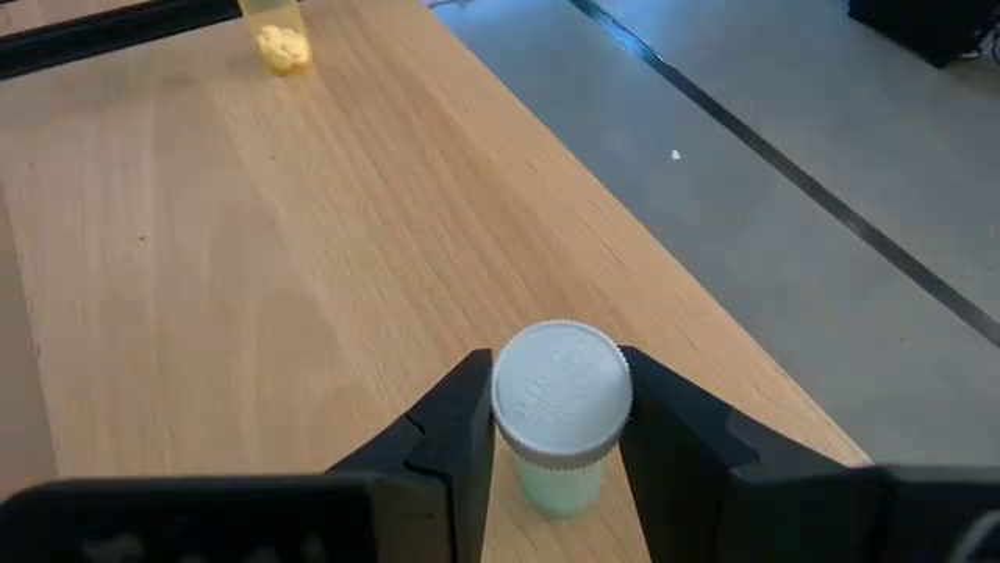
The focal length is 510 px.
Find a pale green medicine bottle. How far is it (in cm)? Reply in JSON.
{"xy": [560, 391], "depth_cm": 8.7}
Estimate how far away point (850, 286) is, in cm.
139.4
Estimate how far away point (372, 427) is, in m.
0.14
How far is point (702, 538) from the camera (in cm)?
6.5
